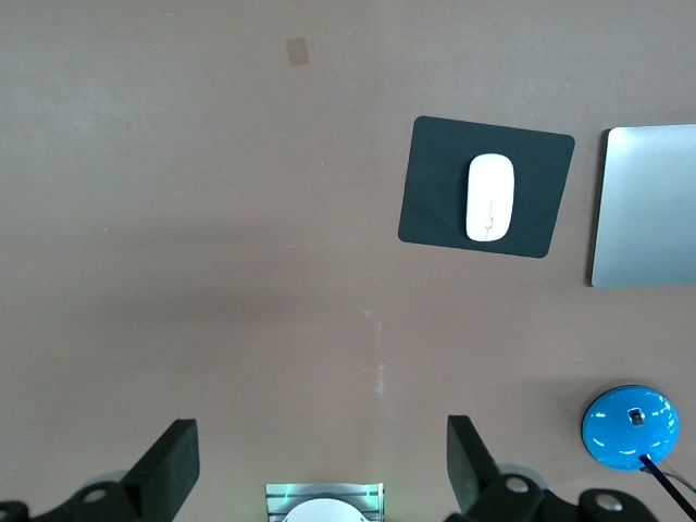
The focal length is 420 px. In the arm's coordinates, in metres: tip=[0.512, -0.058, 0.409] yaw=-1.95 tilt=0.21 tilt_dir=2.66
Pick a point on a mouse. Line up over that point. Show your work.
Mouse: pixel (492, 171)
Going straight down, the gripper lands at: (349, 221)
Gap right in the picture ~ 0.181 m
Gap up in the picture ~ 0.064 m
Picture right, in the arm's axes = (cos(yaw), sin(yaw)) = (cos(-1.95), sin(-1.95)) = (-0.370, -0.929)
Picture up, in the arm's axes = (-sin(yaw), cos(yaw)) = (0.929, -0.370)
Move = gap right * picture right + gap up * picture up = 0.181 * (-0.370, -0.929) + 0.064 * (0.929, -0.370) = (-0.008, -0.192) m
New position = tip + move = (0.512, -0.058) + (-0.008, -0.192) = (0.504, -0.250) m
Length of the move = sqrt((-0.008)**2 + (-0.192)**2) = 0.192 m
Already lined up (within 0.02 m)? 0.192 >= 0.02, so no
